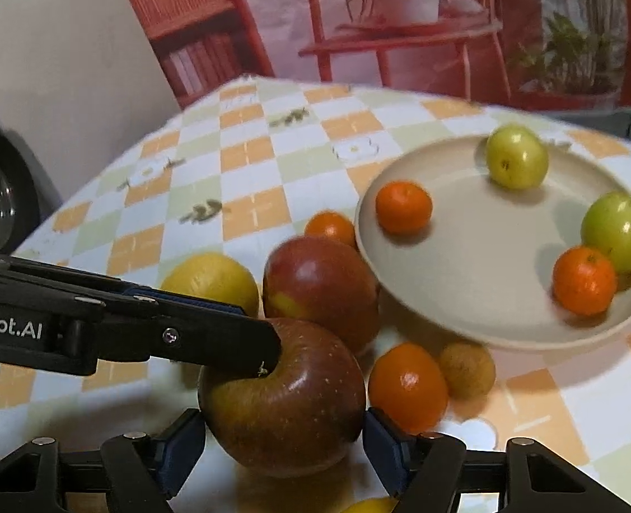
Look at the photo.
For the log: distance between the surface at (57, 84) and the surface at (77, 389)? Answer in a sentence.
It comes to 113.8 cm.
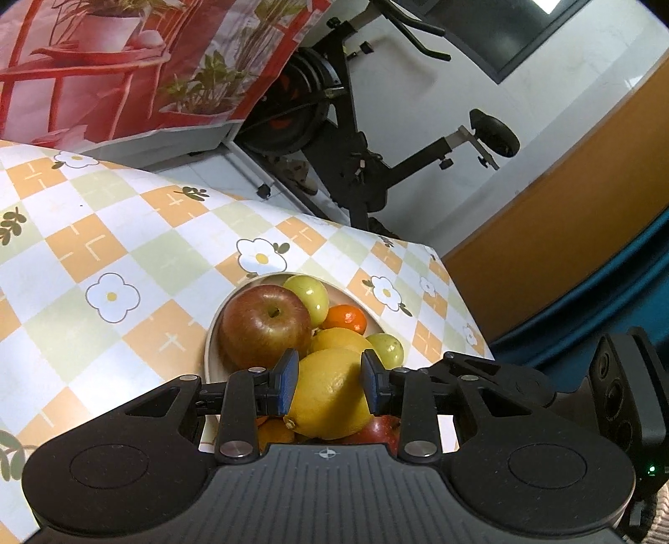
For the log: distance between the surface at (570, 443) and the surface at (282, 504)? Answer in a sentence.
It comes to 6.7 cm.
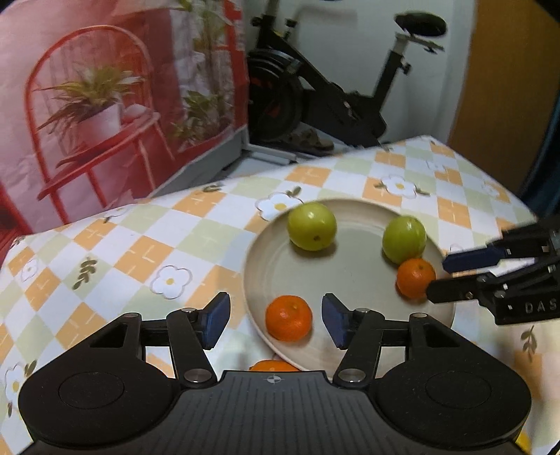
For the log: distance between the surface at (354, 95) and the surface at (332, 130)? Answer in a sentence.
It comes to 28.4 cm.
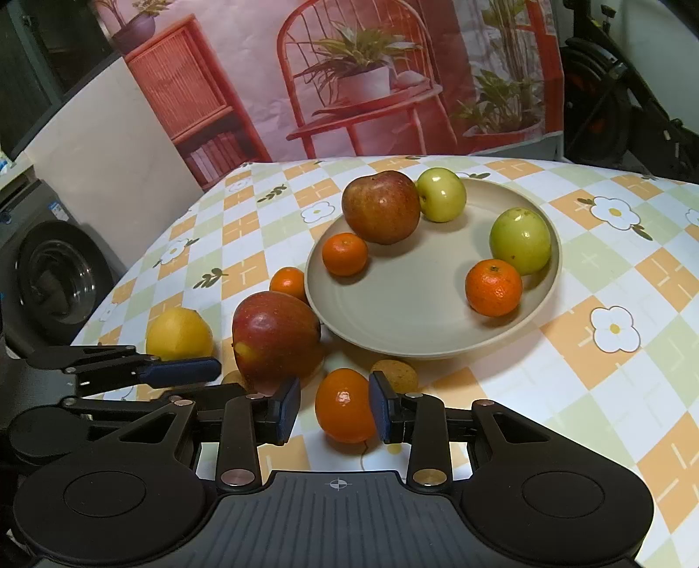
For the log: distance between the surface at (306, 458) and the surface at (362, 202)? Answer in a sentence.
It comes to 19.0 cm.
